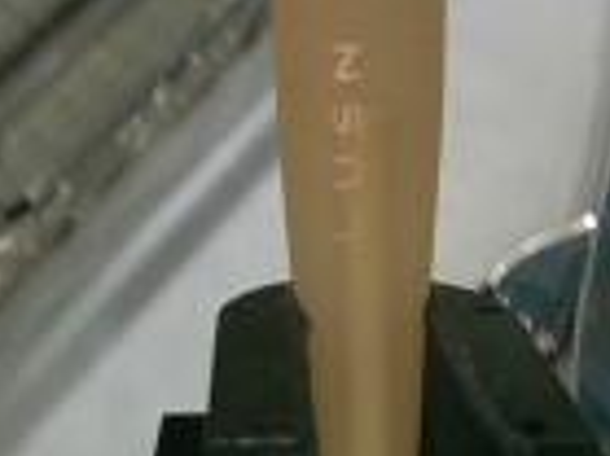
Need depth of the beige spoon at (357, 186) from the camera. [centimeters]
8.0 cm

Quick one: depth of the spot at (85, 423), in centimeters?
19.8 cm

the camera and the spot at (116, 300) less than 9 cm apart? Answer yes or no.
no

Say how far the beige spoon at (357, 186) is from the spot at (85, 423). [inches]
5.3 in

